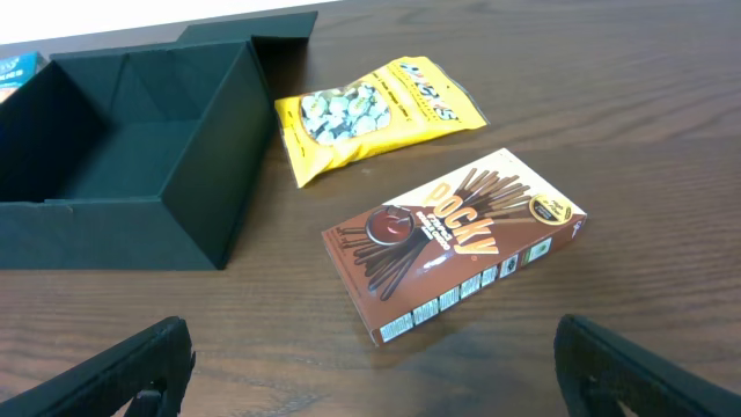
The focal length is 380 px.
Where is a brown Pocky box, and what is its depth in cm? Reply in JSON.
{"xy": [431, 247], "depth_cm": 22.6}
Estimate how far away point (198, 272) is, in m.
0.267
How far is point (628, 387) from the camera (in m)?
0.067
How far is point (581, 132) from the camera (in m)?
0.306
